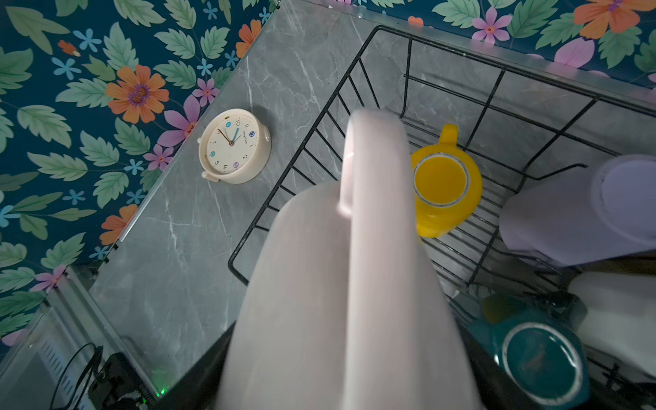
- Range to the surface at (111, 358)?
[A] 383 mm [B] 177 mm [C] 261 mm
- A
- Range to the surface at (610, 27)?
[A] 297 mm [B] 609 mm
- A
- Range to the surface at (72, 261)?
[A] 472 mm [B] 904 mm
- A
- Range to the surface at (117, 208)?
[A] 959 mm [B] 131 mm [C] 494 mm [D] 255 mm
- C
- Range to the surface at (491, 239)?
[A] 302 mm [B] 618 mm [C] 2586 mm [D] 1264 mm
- A
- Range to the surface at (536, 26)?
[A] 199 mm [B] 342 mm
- B
